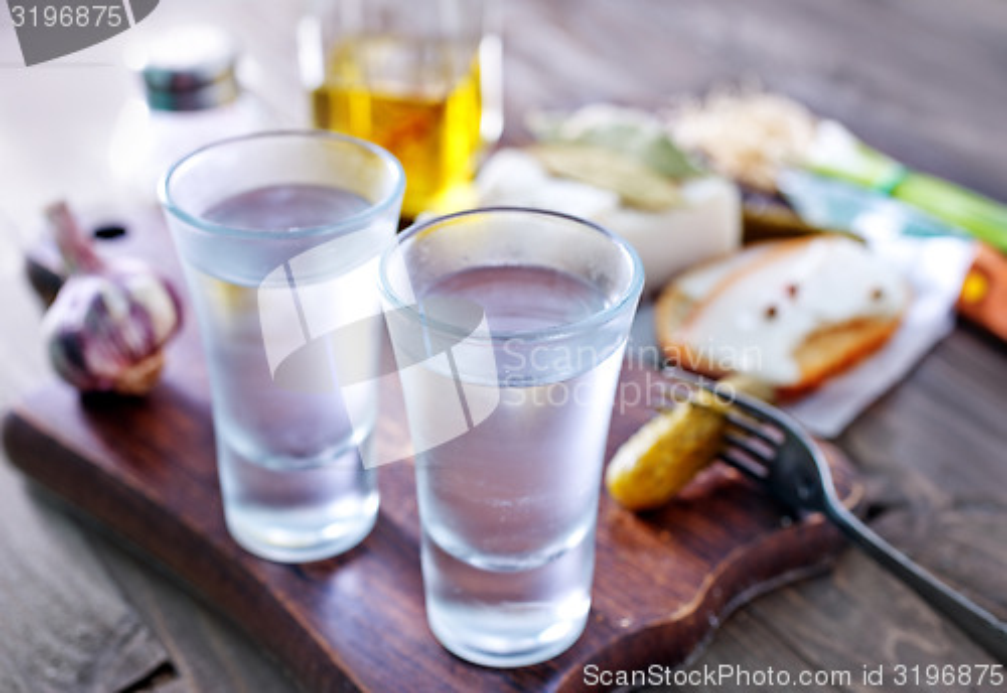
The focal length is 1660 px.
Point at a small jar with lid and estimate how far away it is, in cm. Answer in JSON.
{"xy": [182, 107], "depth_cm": 48.0}
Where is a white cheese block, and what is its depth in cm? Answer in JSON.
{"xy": [635, 226], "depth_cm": 47.4}
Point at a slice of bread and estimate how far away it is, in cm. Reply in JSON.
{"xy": [782, 313], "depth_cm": 46.2}
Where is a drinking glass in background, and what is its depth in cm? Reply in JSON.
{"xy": [510, 418], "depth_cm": 32.6}
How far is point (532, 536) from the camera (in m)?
0.34
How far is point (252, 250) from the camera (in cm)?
34.4
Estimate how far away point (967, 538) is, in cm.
39.9
